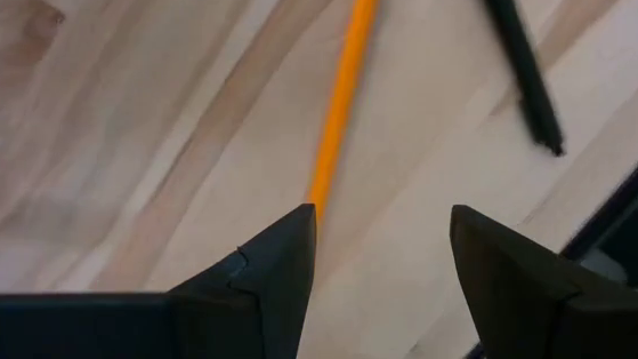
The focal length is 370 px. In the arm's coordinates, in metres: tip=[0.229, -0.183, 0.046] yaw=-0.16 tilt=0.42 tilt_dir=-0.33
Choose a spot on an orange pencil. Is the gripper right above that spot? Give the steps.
Orange pencil: at (347, 77)
Spot straight below the gripper: (333, 164)
Offset right in the picture ~ 0.006 m
Offset up in the picture ~ 0.034 m
Picture right, in the arm's axes = (cos(yaw), sin(yaw)) = (cos(-0.16), sin(-0.16)) = (0.987, -0.159)
Picture up, in the arm's axes = (-sin(yaw), cos(yaw)) = (0.159, 0.987)
Move = offset right * picture right + offset up * picture up = 0.006 * (0.987, -0.159) + 0.034 * (0.159, 0.987) = (0.011, 0.033) m
Goal = tip + move = (0.229, -0.183) + (0.011, 0.033) = (0.240, -0.150) m
Distance to move = sqrt(0.011**2 + 0.033**2) = 0.035 m
Lined up (within 0.02 m)? 0.035 >= 0.02, so no
